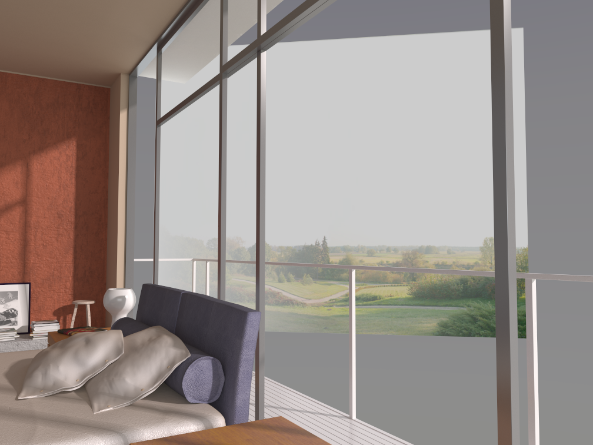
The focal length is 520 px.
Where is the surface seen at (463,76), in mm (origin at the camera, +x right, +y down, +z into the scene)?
(6991, -6083, 21816)

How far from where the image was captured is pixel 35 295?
581cm

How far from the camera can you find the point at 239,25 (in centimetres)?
460

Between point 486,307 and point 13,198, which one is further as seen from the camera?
point 486,307

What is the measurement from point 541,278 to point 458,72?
70.2 ft

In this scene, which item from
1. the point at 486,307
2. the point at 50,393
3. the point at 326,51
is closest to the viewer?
the point at 50,393

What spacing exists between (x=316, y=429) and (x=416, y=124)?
20.2m

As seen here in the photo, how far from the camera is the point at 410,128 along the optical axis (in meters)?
22.1

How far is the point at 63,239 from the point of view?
5980 millimetres

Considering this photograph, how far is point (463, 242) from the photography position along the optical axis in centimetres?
2148

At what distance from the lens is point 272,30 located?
289 centimetres

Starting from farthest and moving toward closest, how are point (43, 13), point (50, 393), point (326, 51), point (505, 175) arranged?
point (326, 51), point (43, 13), point (50, 393), point (505, 175)

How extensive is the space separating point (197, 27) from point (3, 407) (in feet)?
11.8

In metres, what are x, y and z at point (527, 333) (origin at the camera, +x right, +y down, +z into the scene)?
(1.04, 0.50, 2.34)

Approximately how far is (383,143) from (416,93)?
2.53 metres

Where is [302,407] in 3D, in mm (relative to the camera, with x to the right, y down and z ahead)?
(40, 1308, 3701)

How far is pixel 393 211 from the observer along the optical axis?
72.1 ft

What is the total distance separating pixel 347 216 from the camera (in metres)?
22.3

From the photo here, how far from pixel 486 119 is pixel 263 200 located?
20612mm

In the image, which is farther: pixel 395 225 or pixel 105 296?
pixel 395 225

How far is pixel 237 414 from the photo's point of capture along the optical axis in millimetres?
2065

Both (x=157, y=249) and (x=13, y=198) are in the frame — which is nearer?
(x=157, y=249)

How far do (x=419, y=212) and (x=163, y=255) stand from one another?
11.4 m
